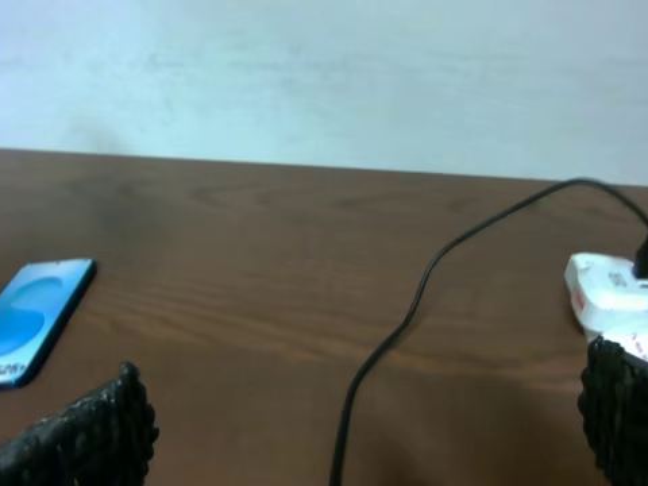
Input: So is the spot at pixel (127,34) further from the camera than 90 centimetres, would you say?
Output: no
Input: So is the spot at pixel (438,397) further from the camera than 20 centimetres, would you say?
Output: yes
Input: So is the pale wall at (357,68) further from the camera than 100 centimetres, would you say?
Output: no
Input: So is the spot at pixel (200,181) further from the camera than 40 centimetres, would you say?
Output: yes
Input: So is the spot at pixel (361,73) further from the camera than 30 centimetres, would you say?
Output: yes
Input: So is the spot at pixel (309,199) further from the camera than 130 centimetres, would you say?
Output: no
